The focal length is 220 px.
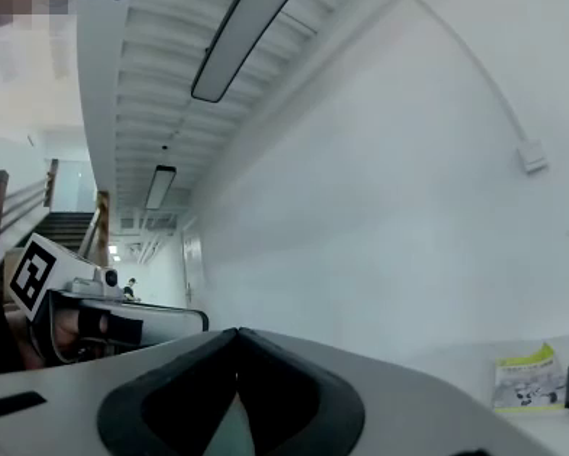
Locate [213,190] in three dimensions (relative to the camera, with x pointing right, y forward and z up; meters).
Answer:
(-0.799, 2.365, 0.434)

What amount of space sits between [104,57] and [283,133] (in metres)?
1.17

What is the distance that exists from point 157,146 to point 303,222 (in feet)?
5.55

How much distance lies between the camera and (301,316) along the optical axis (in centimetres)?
133.5

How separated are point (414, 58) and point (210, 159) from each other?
2.16m

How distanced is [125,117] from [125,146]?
43.1 cm

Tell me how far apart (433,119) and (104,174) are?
2.58 metres

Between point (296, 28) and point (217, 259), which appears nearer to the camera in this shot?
point (296, 28)

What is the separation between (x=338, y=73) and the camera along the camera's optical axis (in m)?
1.05

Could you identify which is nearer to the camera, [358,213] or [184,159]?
[358,213]

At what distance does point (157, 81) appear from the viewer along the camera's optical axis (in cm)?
118.1

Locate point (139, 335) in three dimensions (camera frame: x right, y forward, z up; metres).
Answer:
(-0.110, 0.137, -0.086)

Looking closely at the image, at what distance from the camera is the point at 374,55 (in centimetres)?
88.6

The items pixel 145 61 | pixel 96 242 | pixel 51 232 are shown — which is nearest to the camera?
pixel 145 61

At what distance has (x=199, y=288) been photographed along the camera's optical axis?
2821 millimetres

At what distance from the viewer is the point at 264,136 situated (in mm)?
1583

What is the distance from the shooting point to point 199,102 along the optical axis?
4.915 ft

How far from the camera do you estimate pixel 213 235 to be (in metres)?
2.36

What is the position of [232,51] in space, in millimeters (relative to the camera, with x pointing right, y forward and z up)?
(-217, 860, 858)

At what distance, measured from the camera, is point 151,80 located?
1153 millimetres

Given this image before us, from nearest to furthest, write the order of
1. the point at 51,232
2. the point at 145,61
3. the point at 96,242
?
the point at 145,61 → the point at 96,242 → the point at 51,232

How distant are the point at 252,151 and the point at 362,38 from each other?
1115mm

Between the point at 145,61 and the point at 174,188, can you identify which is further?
the point at 174,188
